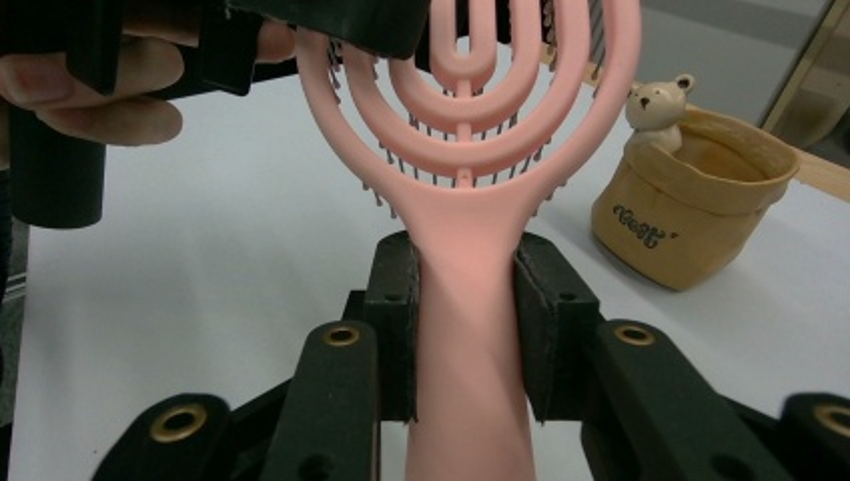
- Estimate the camera's range to the tan bear pot. Use inches. Answer in a sentence.
- In camera coordinates, the tan bear pot has a depth of 8.5 inches.
- What gripper opening do I need for the tan bear pot? Use inches. Answer in a sentence.
- Width-wise, the tan bear pot comes in at 3.0 inches.
- For the log: distance between the pink hairbrush @ (464, 217) and the tan bear pot @ (682, 203)? Use inches. Answer in a sentence.
- In the real scene, the pink hairbrush @ (464, 217) and the tan bear pot @ (682, 203) are separated by 7.3 inches, point to point.
